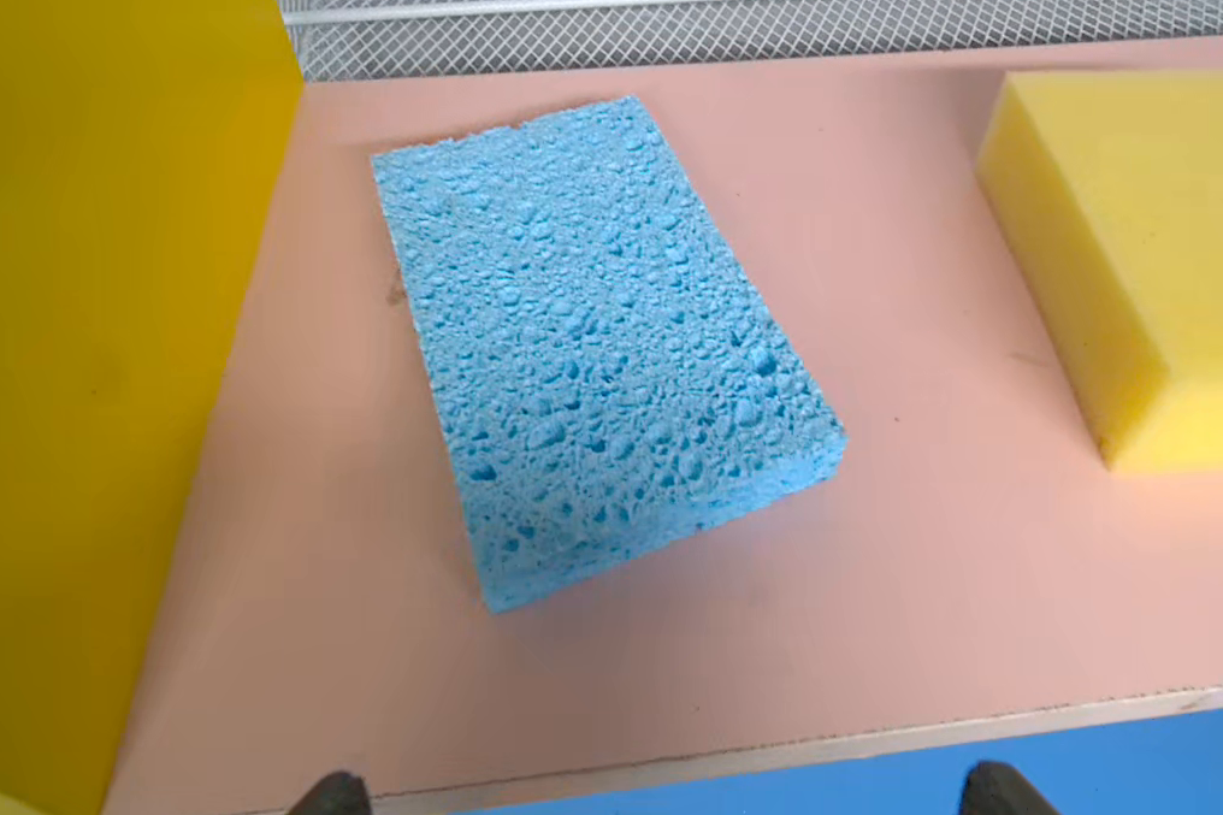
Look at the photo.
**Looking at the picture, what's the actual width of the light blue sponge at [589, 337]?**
0.073 meters.

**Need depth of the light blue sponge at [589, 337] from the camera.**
0.174 meters.

